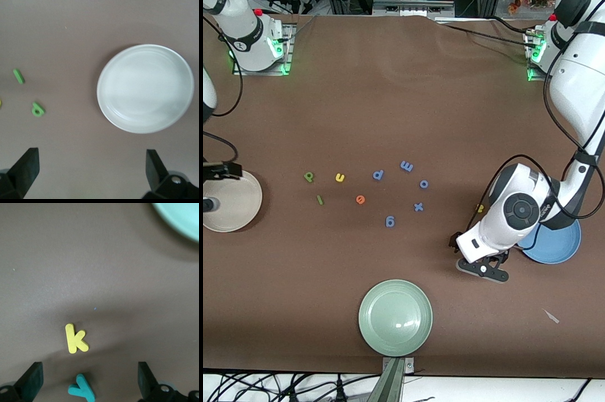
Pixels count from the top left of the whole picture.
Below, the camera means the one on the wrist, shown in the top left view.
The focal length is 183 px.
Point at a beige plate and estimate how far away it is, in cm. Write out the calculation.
Location: (145, 88)
Endpoints: (97, 89), (193, 89)
Span in pixels = 193 - 97 = 96 px
Real span ≈ 20.0 cm
Distance = focal length * real span / span in pixels = 183 * 20.0 / 96 = 38.1 cm
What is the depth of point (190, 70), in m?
0.359
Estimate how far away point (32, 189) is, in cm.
51.3
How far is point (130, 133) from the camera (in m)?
0.443
